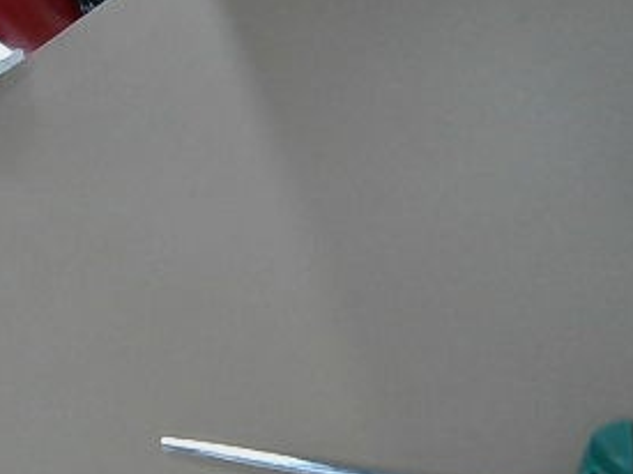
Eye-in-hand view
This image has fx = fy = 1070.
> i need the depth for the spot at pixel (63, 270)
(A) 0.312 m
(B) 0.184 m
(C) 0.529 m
C
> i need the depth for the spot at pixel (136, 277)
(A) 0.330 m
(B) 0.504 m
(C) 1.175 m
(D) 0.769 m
B
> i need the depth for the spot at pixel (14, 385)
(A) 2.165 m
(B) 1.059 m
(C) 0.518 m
C
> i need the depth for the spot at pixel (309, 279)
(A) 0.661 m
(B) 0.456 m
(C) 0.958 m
B
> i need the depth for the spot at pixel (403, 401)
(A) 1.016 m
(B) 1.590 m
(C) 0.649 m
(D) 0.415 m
D
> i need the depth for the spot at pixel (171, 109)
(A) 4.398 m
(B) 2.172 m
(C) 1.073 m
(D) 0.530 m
D
